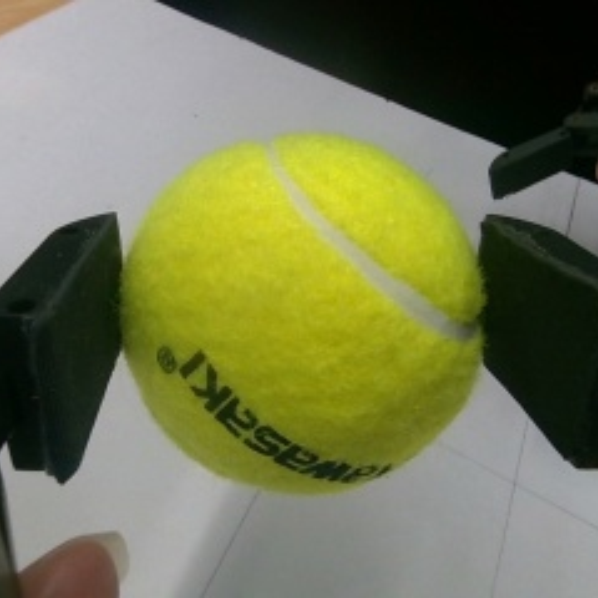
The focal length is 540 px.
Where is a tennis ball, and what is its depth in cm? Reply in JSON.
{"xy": [302, 292], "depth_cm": 8.2}
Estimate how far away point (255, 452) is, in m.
0.092
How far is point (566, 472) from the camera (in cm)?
23.4
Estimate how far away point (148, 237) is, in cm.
9.8
